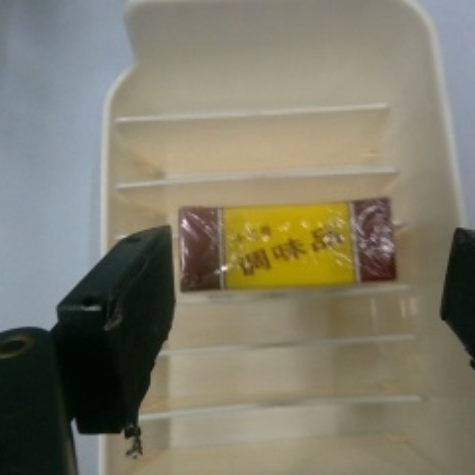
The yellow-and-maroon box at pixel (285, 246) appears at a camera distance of 11 centimeters.
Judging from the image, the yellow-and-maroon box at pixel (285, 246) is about 6 centimeters long.
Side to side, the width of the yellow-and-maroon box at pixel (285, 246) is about 2 centimeters.
